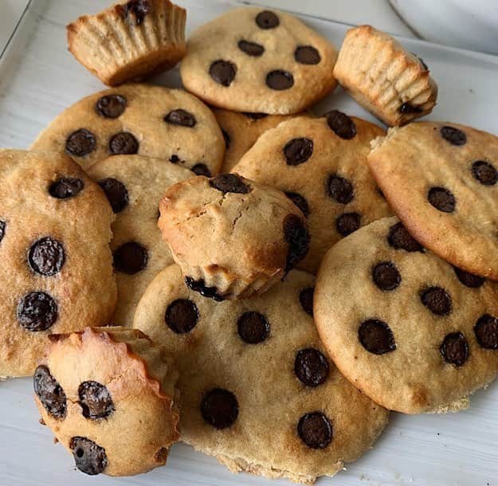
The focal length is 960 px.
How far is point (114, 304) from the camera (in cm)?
34.6
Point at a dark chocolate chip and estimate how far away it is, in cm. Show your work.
Pixel: (296, 240)
Opposite edges: (288, 272), (295, 214)
Size in pixels = sqrt((295 - 288)**2 + (272 - 214)**2) = 58 px
Physical size ~ 2.0 cm
Depth = focal length * physical size / size in pixels = 960 * 2.0 / 58 = 33.1 cm
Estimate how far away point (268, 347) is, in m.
0.339
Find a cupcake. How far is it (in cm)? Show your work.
Pixel: (108, 400)
Opposite edges: (60, 335), (158, 465)
Size in pixels = sqrt((158 - 60)**2 + (465 - 335)**2) = 163 px
Physical size ~ 5.1 cm
Depth = focal length * physical size / size in pixels = 960 * 5.1 / 163 = 30.0 cm
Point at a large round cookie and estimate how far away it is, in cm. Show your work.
Pixel: (259, 380)
Opposite edges: (151, 284), (352, 459)
Size in pixels = sqrt((352 - 151)**2 + (459 - 284)**2) = 267 px
Physical size ~ 9.3 cm
Depth = focal length * physical size / size in pixels = 960 * 9.3 / 267 = 33.4 cm
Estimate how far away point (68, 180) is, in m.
0.353
